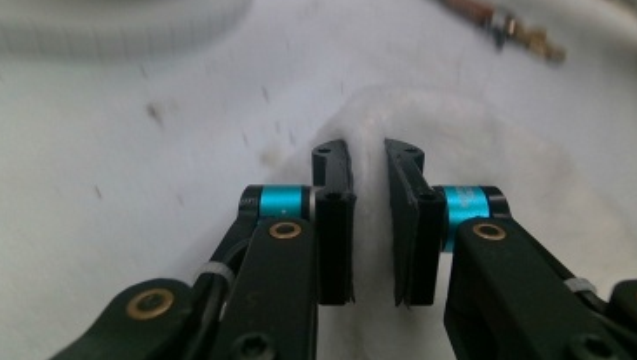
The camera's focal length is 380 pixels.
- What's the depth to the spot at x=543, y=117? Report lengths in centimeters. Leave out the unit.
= 24.5
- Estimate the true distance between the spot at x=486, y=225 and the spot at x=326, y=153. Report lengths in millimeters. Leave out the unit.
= 46
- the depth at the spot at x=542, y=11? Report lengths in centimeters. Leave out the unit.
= 36.5
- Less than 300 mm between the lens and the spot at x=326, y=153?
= Yes
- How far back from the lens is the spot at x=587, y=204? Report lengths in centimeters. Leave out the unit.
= 20.0
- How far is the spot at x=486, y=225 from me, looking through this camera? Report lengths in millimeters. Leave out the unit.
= 73
